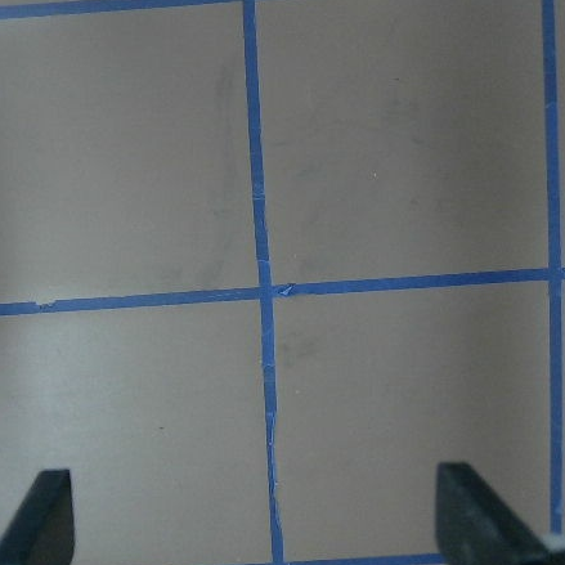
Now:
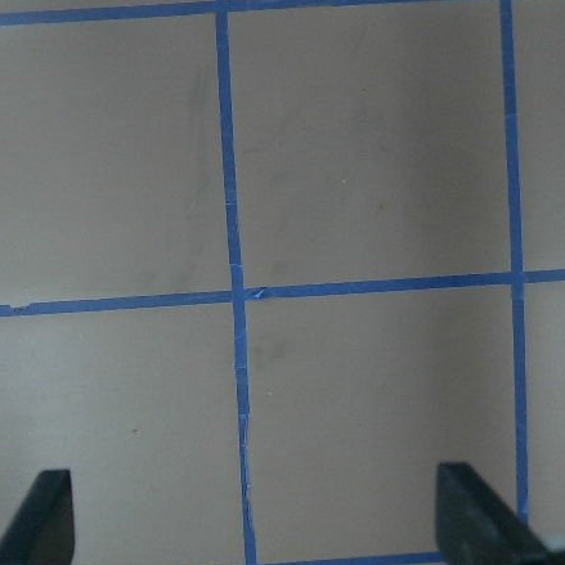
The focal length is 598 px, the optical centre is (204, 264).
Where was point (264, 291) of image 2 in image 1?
[292, 288]
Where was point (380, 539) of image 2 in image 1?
[409, 539]
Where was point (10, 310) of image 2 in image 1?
[36, 308]
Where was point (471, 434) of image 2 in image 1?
[505, 434]
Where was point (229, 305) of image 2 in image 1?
[256, 302]
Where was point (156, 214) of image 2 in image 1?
[182, 209]
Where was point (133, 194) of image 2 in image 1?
[158, 190]
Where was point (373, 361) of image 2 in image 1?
[404, 359]
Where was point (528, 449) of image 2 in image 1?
[563, 450]
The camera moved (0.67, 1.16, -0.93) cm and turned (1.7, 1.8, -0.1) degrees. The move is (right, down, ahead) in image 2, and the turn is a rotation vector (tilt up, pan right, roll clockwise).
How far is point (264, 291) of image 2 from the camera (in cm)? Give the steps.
Match in image 1: (292, 288)
Lens distortion: small
Without the rotation = (292, 288) rotated by (-1.7, -1.8, 0.1) degrees = (273, 306)
Parallax in y = 306 - 291 = 15 px
Pixels from centre = 306 - 264 = 42 px
Depth = (focal length * move down - pixels from centre * move ahead) / parallax = (598 * 1.16 - 42 * (-0.93)) / 15 = (693.68 - (-39.06)) / 15 = 732.74 / 15 = 48.8 cm
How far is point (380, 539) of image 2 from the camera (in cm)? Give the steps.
Match in image 1: (409, 539)
Lens distortion: small
Without the rotation = (409, 539) rotated by (-1.7, -1.8, 0.1) degrees = (390, 558)
Parallax in y = 558 - 539 = 19 px
Pixels from centre = 558 - 264 = 294 px
Depth = (focal length * move down - pixels from centre * move ahead) / parallax = (598 * 1.16 - 294 * (-0.93)) / 19 = (693.68 - (-273.42)) / 19 = 967.1 / 19 = 50.9 cm
